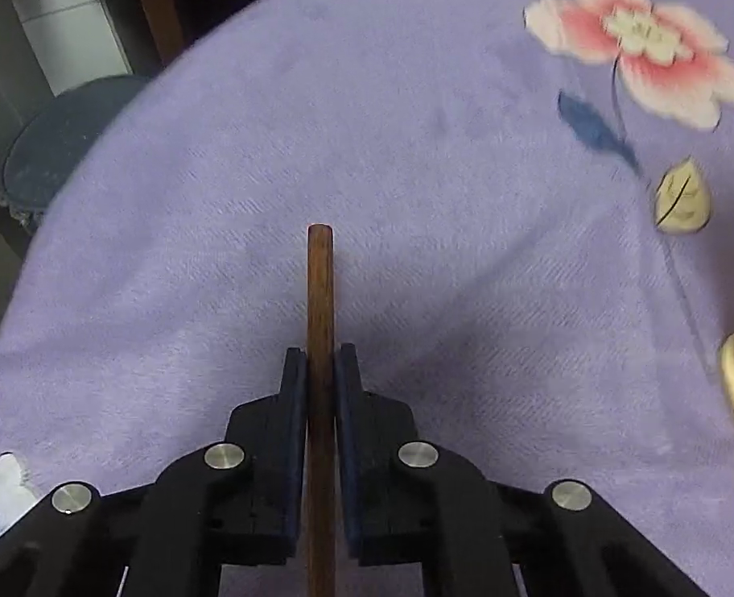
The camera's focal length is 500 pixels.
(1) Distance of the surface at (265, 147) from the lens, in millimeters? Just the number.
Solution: 201
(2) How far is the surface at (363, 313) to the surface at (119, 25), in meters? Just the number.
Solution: 0.741
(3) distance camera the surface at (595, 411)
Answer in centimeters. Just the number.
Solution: 14.3
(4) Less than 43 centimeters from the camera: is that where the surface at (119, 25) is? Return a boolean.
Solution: False
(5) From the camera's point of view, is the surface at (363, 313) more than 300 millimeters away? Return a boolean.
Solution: False
